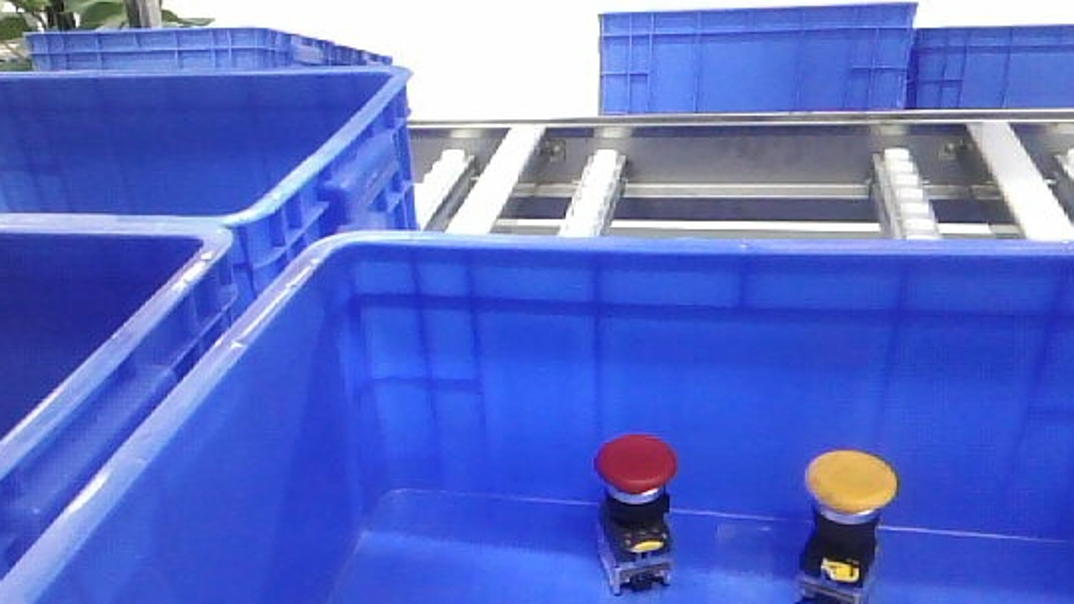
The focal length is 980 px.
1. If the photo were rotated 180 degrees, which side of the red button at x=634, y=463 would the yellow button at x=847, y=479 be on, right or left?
left
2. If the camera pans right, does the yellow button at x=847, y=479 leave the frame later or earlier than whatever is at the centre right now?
later
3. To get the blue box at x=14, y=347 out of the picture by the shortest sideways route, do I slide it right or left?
left
